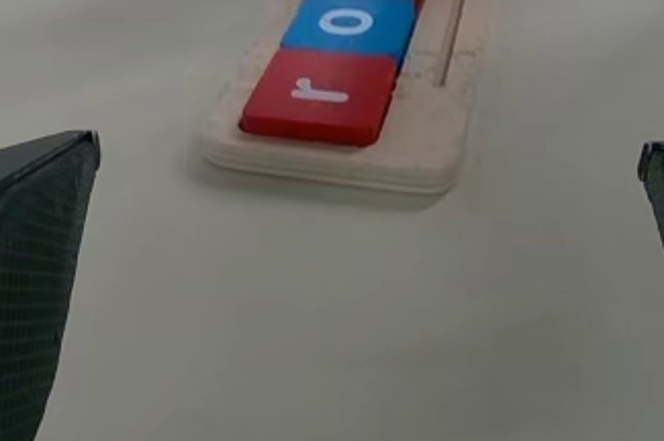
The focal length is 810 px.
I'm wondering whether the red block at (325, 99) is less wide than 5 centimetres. Yes.
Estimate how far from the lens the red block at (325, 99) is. ~20.2 centimetres.
